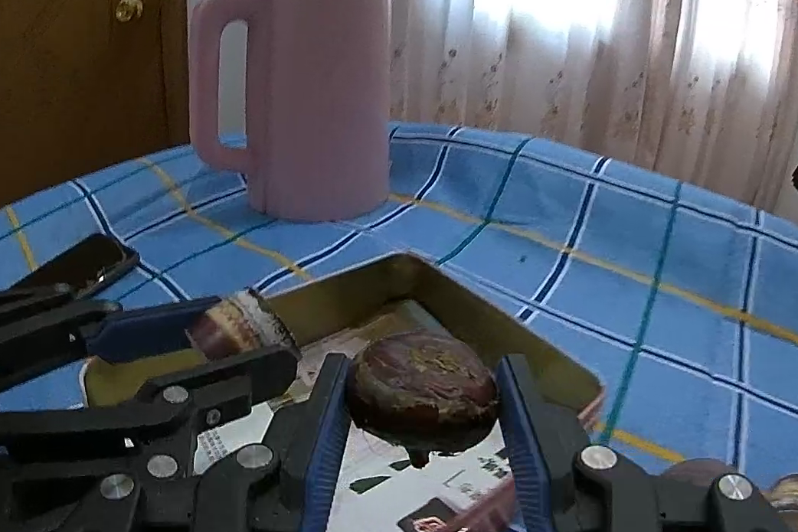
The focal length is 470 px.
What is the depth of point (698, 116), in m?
1.466
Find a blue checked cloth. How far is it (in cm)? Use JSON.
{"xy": [732, 338], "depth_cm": 28.2}
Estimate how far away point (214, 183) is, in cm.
43.8
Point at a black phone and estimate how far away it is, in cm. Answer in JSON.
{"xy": [94, 262], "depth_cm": 30.8}
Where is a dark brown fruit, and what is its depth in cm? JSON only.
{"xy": [422, 393], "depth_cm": 9.9}
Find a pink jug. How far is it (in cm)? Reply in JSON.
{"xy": [315, 155], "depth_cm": 38.7}
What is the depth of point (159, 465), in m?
0.078
